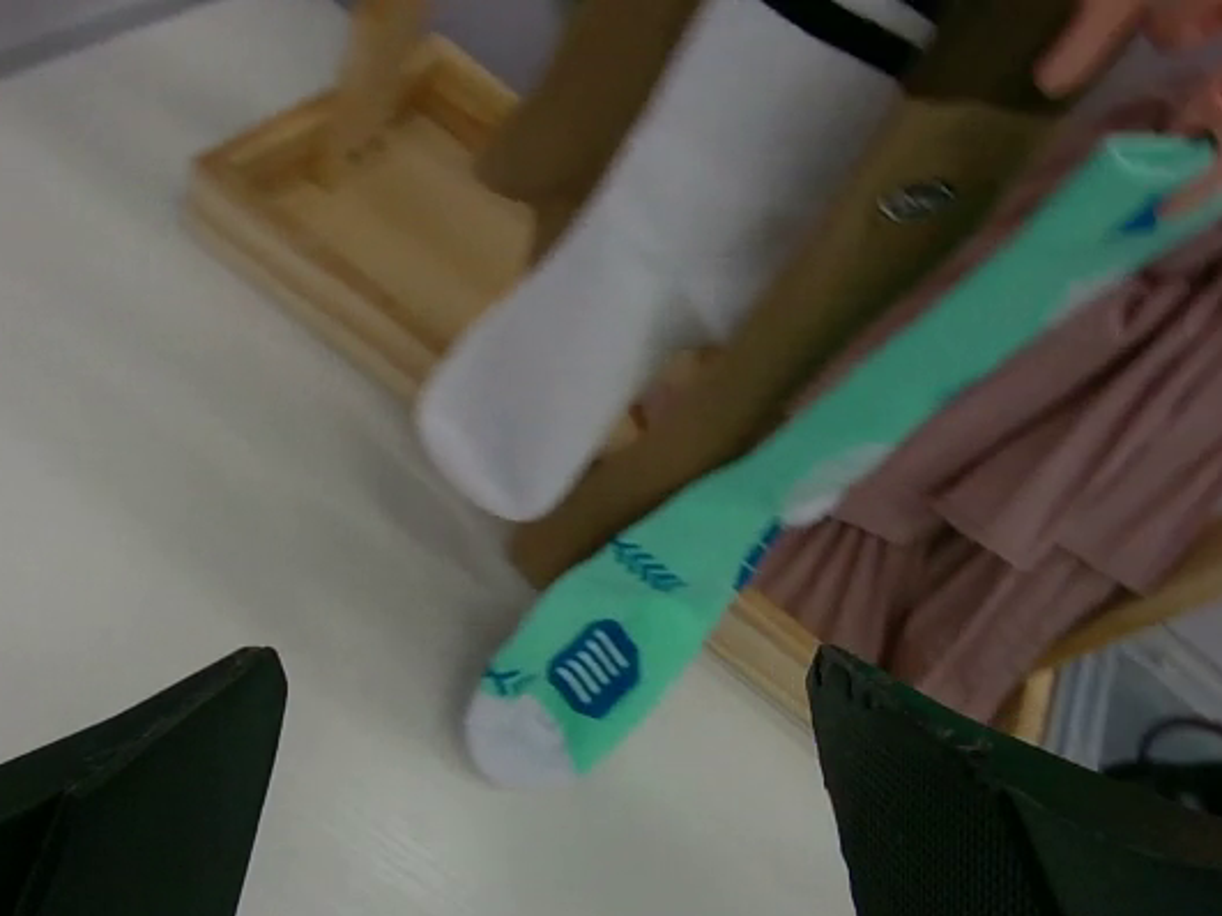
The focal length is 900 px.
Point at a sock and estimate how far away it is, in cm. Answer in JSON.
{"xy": [601, 645], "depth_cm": 42.1}
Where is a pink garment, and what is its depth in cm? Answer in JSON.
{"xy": [1073, 472], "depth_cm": 39.6}
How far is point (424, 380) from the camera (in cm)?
49.6
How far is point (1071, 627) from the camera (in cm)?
50.1
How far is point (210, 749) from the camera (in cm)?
11.7
